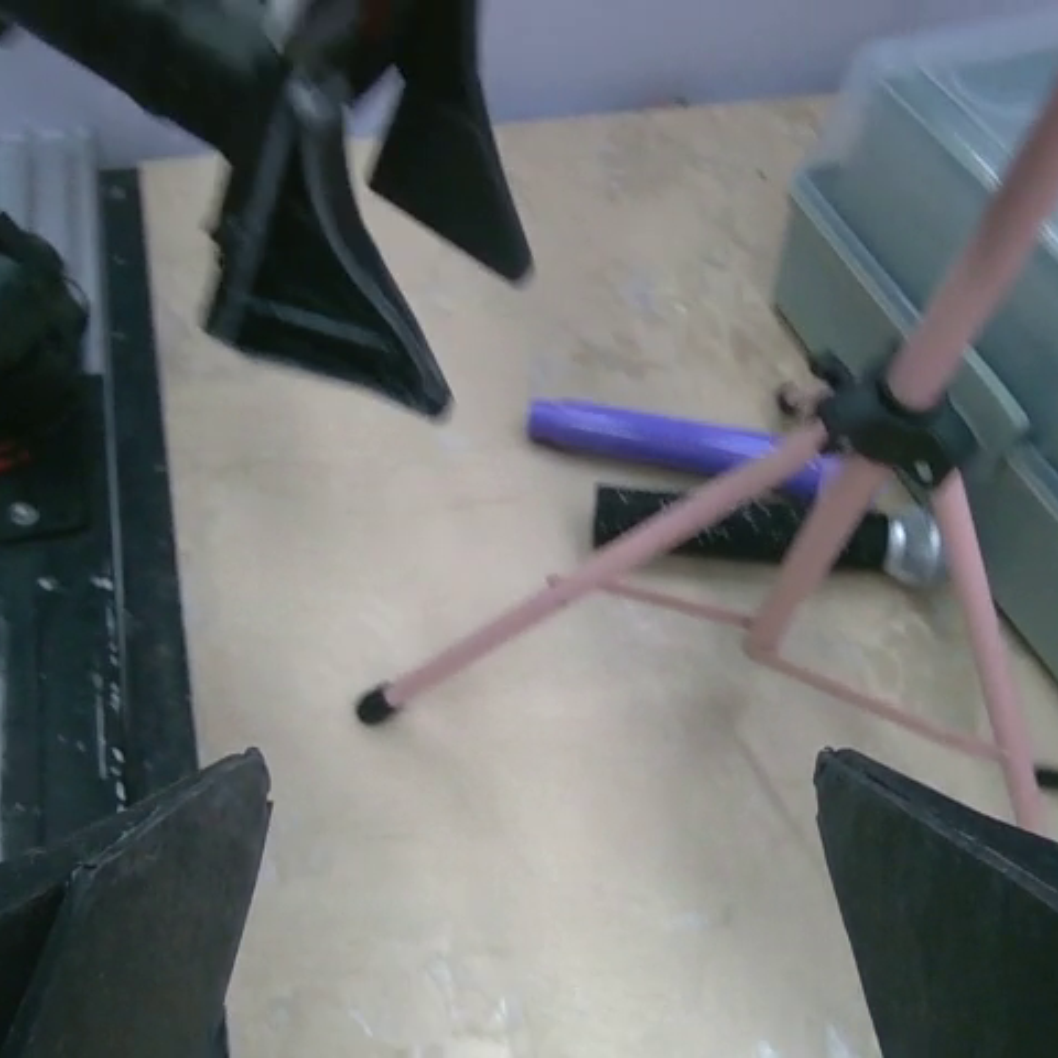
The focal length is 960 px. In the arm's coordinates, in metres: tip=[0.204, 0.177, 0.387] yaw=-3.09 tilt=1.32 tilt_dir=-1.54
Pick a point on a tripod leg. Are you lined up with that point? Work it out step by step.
Tripod leg: at (757, 474)
Where the gripper would land if it went straight down: (480, 1043)
Gap right in the picture ≈ 0.101 m
Gap up in the picture ≈ 0.187 m
Picture right, in the arm's axes = (cos(yaw), sin(yaw)) = (cos(-3.09), sin(-3.09)) = (-0.999, -0.052)
Picture up, in the arm's axes = (-sin(yaw), cos(yaw)) = (0.052, -0.999)
Move = gap right × picture right + gap up × picture up = 0.101 × (-0.999, -0.052) + 0.187 × (0.052, -0.999) = (-0.091, -0.192) m
New position = tip + move = (0.204, 0.177) + (-0.091, -0.192) = (0.113, -0.015) m
Length of the move = √((-0.091)² + (-0.192)²) = 0.212 m
Lined up (within 0.02 m)? 0.212 ≥ 0.02, so no
